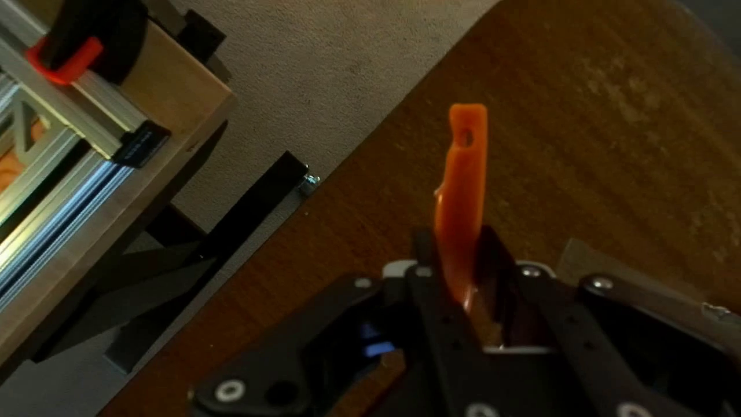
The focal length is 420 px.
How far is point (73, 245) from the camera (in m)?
0.313
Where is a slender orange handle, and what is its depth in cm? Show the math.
Position in the image: (459, 213)
Endpoints: (436, 203), (482, 208)
Apparent size = √((482 − 436)² + (208 − 203)²) = 46 px
Real size ≈ 1.7 cm
Distance = focal length × real size ÷ apparent size = 420 × 1.7 ÷ 46 = 15.5 cm
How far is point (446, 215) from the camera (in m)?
0.156
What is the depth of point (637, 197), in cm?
36.4
